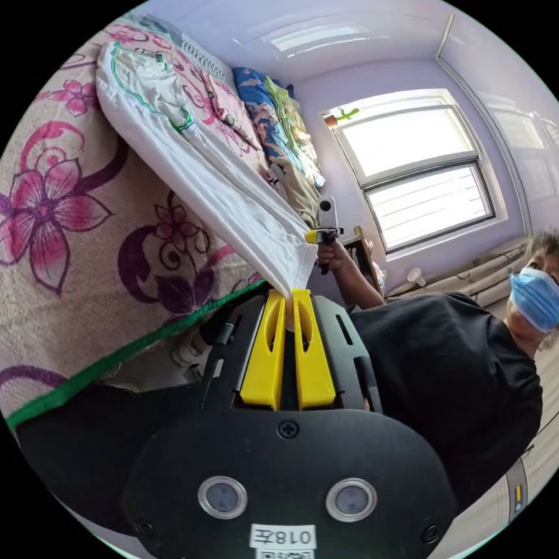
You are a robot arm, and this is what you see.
[INFO] measured distance the surface at <414, 282> to the surface at <360, 171>: 4.4 ft.
[INFO] spatial distance the surface at <431, 205> to the surface at <220, 285>: 7.9 ft.
[INFO] depth to the surface at <354, 147>: 5.5 ft.
[INFO] farther object (the surface at <431, 205> | the surface at <143, 316>): The surface at <431, 205>.
[INFO] nearer item, the surface at <360, 171> vs the surface at <438, 260>: The surface at <438, 260>.
[INFO] the surface at <414, 282> camera range: 4.9 ft.
[INFO] straight-line distance the surface at <354, 147> to the surface at <143, 316>: 7.8 ft.
[INFO] the surface at <220, 285> camera distance: 1.1 ft.
